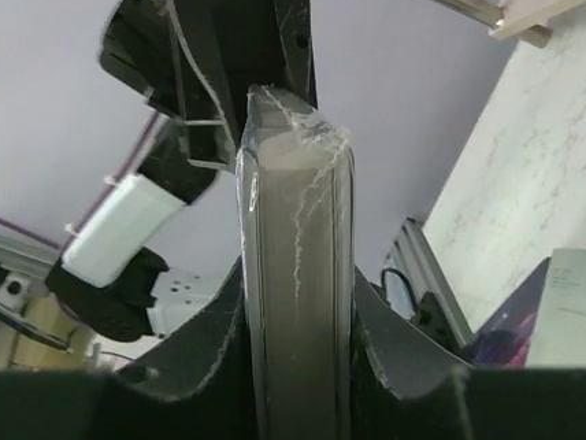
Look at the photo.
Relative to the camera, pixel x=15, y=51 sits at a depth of 0.797 m.
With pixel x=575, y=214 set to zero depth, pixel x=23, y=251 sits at 0.433 m.
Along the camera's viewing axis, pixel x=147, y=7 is 0.361 m out.
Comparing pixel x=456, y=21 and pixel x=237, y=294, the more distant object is pixel x=456, y=21.
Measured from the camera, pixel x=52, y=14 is 0.775 m away.
